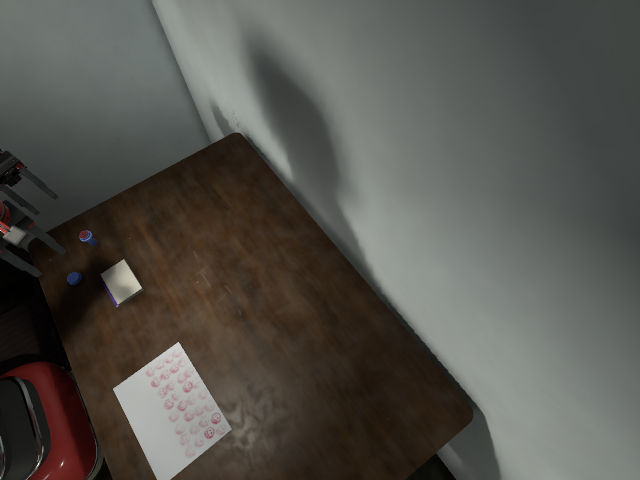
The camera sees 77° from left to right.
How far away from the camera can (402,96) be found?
43.1 centimetres

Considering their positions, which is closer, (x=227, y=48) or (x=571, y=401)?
(x=571, y=401)

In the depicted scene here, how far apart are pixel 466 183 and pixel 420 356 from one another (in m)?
0.471

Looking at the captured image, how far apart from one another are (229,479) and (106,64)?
1.237m

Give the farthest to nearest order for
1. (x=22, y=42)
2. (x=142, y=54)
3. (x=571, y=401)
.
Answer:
(x=142, y=54), (x=22, y=42), (x=571, y=401)

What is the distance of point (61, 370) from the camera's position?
4.698 ft

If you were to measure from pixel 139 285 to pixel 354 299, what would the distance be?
0.474 meters

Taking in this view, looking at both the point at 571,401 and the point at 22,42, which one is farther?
the point at 22,42

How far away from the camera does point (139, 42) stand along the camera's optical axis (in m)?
1.281

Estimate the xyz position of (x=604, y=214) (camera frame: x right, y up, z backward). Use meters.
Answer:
(0.213, 0.019, -0.301)

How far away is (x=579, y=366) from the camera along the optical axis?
426 mm

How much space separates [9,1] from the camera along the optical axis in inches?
40.40

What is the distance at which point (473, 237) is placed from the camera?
1.515 ft

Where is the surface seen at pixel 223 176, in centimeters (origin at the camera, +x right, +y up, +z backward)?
(-25.0, 16.4, -104.3)

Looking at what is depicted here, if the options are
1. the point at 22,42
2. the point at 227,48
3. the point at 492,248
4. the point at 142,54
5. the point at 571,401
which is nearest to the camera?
the point at 492,248

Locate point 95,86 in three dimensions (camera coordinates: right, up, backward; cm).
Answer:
(-72.4, 49.5, -129.8)

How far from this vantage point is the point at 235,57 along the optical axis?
83.5cm

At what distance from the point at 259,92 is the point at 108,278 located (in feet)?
1.735

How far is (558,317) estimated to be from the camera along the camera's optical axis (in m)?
0.411

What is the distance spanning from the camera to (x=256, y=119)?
95.5 cm

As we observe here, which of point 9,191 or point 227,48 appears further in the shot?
point 9,191

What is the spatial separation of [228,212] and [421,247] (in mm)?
551

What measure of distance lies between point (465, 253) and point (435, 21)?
0.267 m
